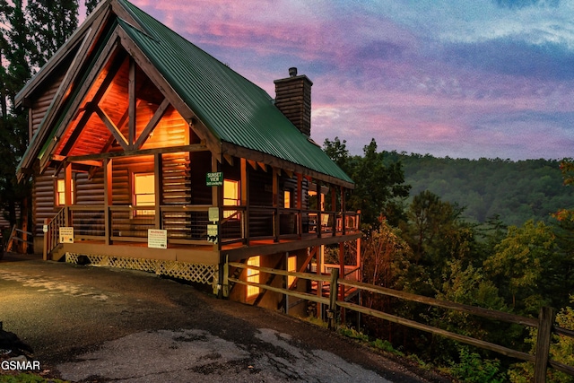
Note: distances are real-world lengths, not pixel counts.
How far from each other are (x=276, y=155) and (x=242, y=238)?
10.1 feet

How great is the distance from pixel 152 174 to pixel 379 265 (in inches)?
808

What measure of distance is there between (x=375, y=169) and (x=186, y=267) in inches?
1244

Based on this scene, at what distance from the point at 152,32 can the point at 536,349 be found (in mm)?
14475

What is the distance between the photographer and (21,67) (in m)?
20.0

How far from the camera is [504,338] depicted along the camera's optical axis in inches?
1035

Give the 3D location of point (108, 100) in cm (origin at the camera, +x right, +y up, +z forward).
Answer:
(-643, 325, 1265)

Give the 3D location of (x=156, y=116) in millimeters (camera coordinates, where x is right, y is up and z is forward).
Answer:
(-3772, 2178, 10180)

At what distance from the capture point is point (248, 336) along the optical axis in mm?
6832

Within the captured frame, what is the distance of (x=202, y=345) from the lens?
6.14 metres

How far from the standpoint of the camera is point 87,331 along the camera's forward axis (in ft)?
21.2

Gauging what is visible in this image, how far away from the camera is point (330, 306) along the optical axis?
7930 mm

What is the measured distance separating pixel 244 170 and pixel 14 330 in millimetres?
7328

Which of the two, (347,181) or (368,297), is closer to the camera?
(347,181)

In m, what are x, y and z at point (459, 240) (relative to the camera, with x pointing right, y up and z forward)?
(19.60, -5.60, 39.97)

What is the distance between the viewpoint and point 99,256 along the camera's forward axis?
38.8 feet

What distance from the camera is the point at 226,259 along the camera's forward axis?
9.66 m

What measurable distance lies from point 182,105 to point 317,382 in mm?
7610

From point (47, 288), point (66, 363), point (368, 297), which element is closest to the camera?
point (66, 363)

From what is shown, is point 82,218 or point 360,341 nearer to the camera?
point 360,341

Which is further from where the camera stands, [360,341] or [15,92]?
[15,92]

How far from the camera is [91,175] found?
14.5 metres

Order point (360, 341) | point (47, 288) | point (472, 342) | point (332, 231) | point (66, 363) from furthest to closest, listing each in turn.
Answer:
1. point (332, 231)
2. point (47, 288)
3. point (360, 341)
4. point (472, 342)
5. point (66, 363)
